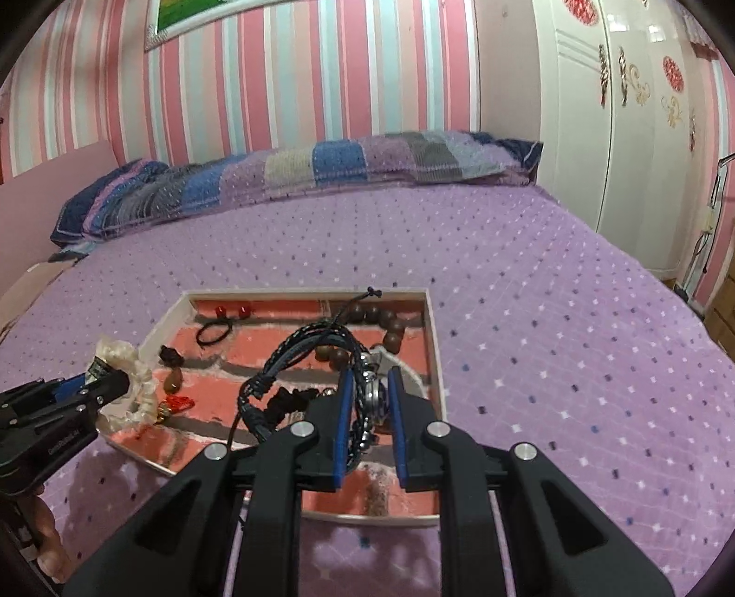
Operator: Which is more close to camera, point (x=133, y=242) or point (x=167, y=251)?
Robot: Of point (x=133, y=242) and point (x=167, y=251), the shallower in depth is point (x=167, y=251).
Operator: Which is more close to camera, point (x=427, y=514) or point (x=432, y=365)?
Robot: Of point (x=427, y=514) and point (x=432, y=365), the shallower in depth is point (x=427, y=514).
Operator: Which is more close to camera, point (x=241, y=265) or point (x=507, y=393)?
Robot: Of point (x=241, y=265) and point (x=507, y=393), the shallower in depth is point (x=507, y=393).
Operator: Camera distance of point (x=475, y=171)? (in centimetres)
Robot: In this image, the depth of point (x=475, y=171) is roughly 86.3 cm.
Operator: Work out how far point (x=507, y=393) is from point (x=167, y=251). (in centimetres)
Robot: The distance of point (x=507, y=393) from point (x=167, y=251) is about 75.4 cm.
